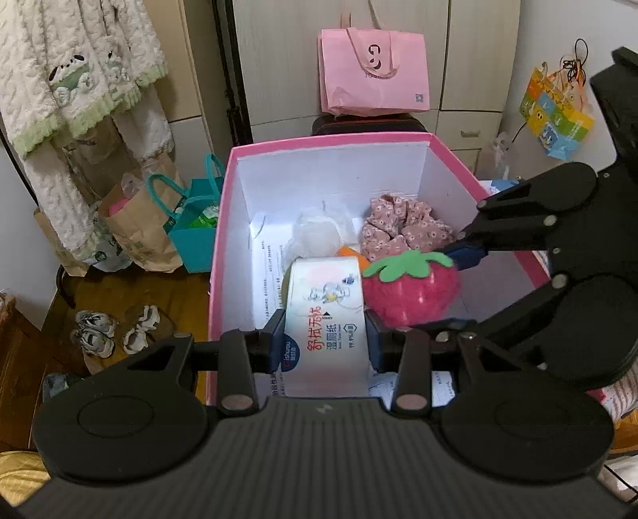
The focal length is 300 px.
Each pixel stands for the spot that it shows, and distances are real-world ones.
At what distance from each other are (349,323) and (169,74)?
1.038 meters

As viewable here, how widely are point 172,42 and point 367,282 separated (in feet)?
3.298

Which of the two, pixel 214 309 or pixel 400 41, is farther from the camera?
pixel 400 41

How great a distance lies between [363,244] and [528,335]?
192 millimetres

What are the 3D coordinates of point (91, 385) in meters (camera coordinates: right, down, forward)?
(-0.056, 0.034, 0.050)

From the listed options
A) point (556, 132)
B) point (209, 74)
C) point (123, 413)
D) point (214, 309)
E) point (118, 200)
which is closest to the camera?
point (123, 413)

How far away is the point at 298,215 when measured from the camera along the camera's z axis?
1.060 feet

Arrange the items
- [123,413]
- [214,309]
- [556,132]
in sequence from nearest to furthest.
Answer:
[123,413]
[214,309]
[556,132]

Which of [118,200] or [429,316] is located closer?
[429,316]

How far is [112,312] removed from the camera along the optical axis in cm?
97.4

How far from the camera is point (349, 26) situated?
69.8 cm

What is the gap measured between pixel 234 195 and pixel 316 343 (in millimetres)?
153

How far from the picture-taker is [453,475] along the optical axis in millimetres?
35

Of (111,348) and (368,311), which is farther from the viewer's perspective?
(111,348)

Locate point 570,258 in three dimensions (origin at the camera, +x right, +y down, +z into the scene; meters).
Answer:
(0.108, 0.005, 0.096)

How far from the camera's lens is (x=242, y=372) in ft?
0.248

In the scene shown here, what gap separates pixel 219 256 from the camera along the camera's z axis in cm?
17.1

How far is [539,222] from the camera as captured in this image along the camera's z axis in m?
0.122

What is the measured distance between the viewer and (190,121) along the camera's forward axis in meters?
0.934

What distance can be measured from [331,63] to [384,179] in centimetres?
59.0

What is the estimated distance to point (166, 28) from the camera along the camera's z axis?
661mm

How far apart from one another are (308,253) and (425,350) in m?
0.174

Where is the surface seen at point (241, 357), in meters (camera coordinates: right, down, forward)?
(-0.025, 0.034, 0.086)
